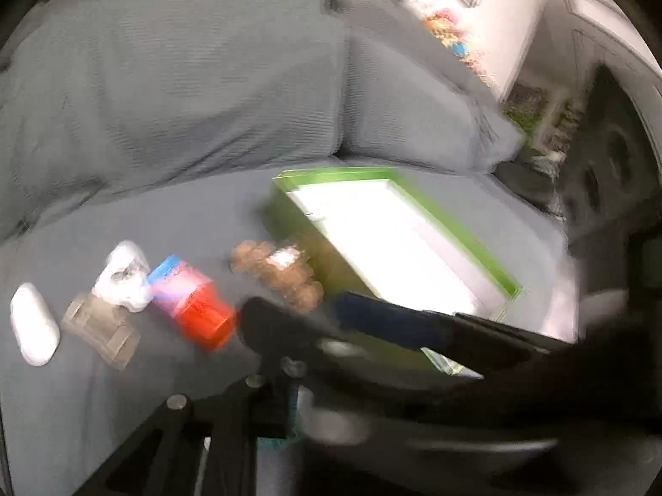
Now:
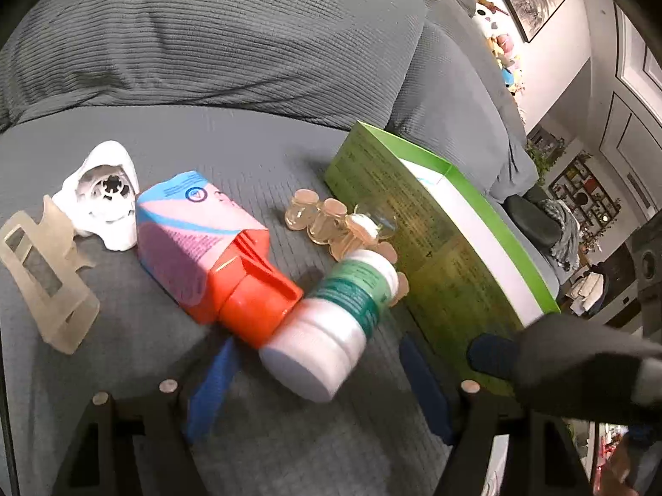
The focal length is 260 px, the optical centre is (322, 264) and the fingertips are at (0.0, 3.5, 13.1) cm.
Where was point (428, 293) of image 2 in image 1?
[337, 291]
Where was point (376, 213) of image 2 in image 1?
[295, 249]
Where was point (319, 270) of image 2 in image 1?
[255, 296]
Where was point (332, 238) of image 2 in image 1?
[263, 272]
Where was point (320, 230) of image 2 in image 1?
[255, 269]
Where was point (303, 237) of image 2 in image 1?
[246, 276]
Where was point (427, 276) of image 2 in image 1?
[333, 281]
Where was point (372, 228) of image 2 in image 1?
[286, 261]
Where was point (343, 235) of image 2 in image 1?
[268, 270]
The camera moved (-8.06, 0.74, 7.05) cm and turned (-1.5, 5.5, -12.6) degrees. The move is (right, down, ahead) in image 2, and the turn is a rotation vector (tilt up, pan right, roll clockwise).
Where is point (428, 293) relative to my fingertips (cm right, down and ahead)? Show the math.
In image 1: (337, 291)
Lens distortion: small
With the camera's turn undone = (337, 291) rotated by (1.5, -5.5, 12.6) degrees = (307, 284)
Shift in x = 307 - 428 = -121 px
Pixels from centre = 307 - 322 = -15 px
Depth = (focal length * move right - pixels from centre * move ahead) / shift = (260 * (-8.06) - (-15) * 7.05) / (-121) = (-2095.6 - (-105.75)) / (-121) = -1989.85 / (-121) = 16.4 cm
Right of the camera: about 7.1 cm
Down from the camera: about 2.0 cm
Offset = (right, down, depth) - fingertips = (7.1, 2.0, 16.4) - (0.0, 3.5, 13.1) = (7.1, -1.5, 3.3) cm
Would the fingertips close on that exact spot? no
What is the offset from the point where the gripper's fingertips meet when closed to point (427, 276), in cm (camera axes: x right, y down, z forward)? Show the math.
In image 1: (333, 281)
Lens distortion: small
With the camera's turn undone = (333, 281) rotated by (1.5, -5.5, 12.6) degrees = (305, 273)
Shift in x = 305 - 427 = -122 px
Pixels from centre = 305 - 322 = -17 px
Depth = (focal length * move right - pixels from centre * move ahead) / shift = (260 * (-8.06) - (-17) * 7.05) / (-122) = (-2095.6 - (-119.85)) / (-122) = -1975.75 / (-122) = 16.2 cm
Right of the camera: about 6.9 cm
Down from the camera: about 0.7 cm
Offset = (right, down, depth) - fingertips = (6.9, 0.7, 16.2) - (0.0, 3.5, 13.1) = (6.9, -2.8, 3.1) cm
Would the fingertips close on that exact spot? no
